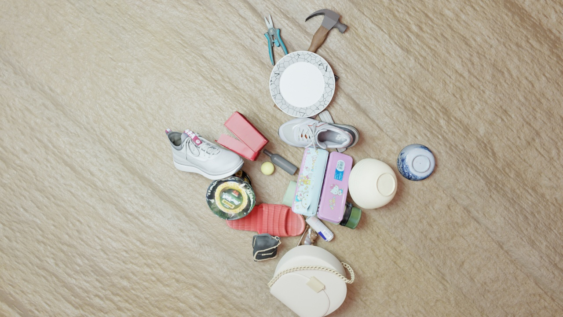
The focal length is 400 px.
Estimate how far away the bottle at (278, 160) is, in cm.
121.6
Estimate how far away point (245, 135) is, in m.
1.098
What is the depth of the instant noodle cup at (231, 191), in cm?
117.9
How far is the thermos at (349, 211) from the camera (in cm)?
119.7
